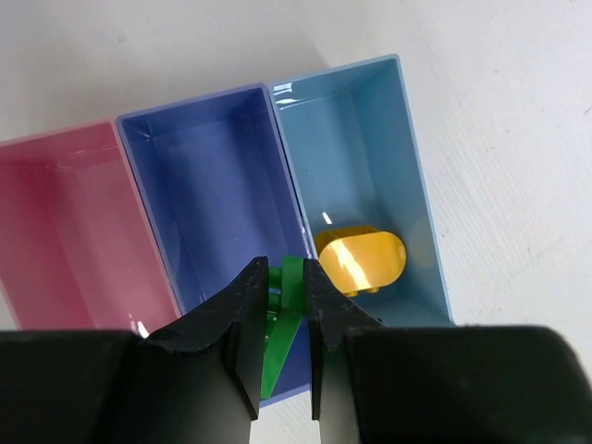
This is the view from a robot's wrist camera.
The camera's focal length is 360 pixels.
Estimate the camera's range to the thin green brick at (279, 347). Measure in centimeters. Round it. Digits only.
15

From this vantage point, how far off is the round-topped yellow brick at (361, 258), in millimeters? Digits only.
241

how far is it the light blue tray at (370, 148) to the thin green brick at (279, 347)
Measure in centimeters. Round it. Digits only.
16

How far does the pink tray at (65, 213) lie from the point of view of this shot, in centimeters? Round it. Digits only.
23

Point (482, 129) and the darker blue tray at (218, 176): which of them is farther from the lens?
point (482, 129)

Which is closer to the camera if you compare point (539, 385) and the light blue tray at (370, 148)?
point (539, 385)

